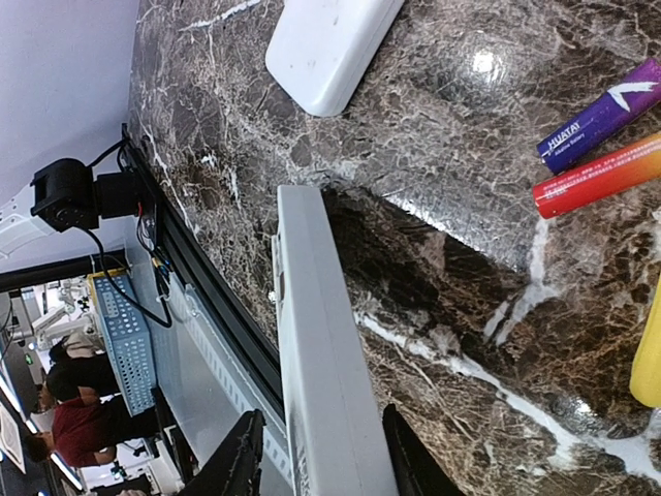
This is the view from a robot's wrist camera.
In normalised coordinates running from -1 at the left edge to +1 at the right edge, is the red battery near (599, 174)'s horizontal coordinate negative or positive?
Positive
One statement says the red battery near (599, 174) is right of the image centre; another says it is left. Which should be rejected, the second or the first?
The second
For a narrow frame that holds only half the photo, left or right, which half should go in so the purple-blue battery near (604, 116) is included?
Right
